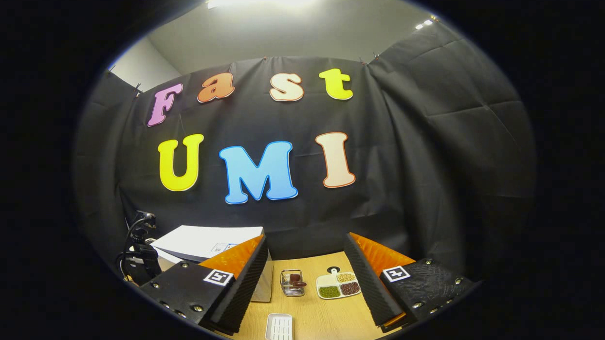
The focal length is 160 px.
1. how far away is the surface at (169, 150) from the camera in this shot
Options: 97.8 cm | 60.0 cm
60.0 cm
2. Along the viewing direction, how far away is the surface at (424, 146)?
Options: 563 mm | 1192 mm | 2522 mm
563 mm
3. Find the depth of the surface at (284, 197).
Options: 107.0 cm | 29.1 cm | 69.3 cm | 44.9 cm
69.3 cm
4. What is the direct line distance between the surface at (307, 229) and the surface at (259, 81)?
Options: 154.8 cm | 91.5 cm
91.5 cm
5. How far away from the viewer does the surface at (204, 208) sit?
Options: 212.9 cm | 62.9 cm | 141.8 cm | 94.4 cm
62.9 cm
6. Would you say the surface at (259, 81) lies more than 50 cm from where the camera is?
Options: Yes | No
Yes
